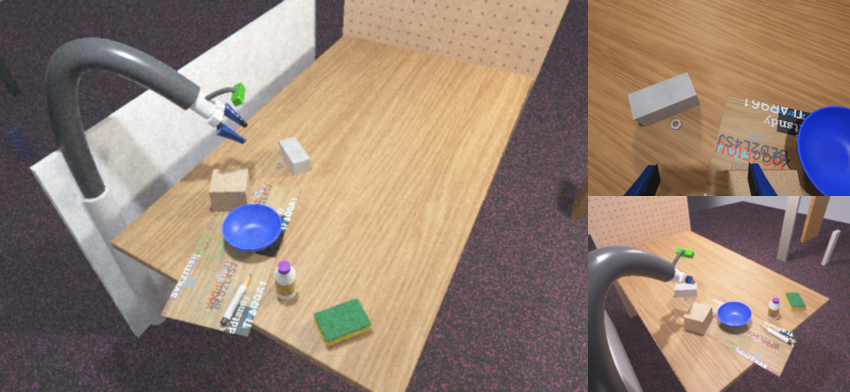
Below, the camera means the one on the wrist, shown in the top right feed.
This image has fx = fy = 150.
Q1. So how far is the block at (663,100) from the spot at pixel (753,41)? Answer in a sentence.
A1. The distance separating the block at (663,100) and the spot at pixel (753,41) is roughly 278 millimetres.

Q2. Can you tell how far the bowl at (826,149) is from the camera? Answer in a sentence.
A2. Looking through the camera, the bowl at (826,149) is about 288 millimetres away.

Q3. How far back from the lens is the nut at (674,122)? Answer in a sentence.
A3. From the lens, the nut at (674,122) is about 317 millimetres away.

